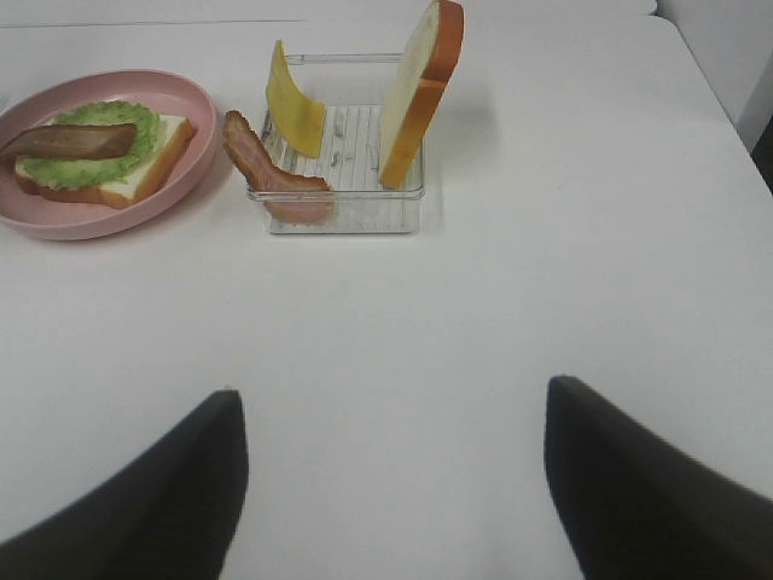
Prompt: If the picture were rotated 90 degrees to the right, would the slice at pixel (430, 57) sit above or below the bacon at pixel (248, 154)?
Options: below | above
Response: below

Prompt: If I'm facing the camera, should I look to my right or left of the slice at pixel (430, 57) to find the bacon at pixel (248, 154)?
Options: left | right
Response: right

